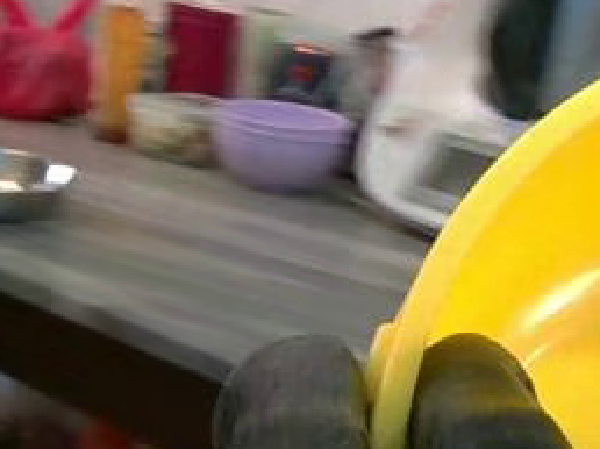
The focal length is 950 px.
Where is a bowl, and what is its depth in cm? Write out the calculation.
Pixel: (282, 147)
Edges: (214, 136), (343, 157)
Size in pixels = sqrt((343 - 214)^2 + (157 - 136)^2) = 131 px
True size ≈ 13.3 cm
Depth = focal length * true size / size in pixels = 950 * 13.3 / 131 = 96.5 cm
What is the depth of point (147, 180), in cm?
93.3
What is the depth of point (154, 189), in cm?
89.6
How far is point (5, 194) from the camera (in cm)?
68.0
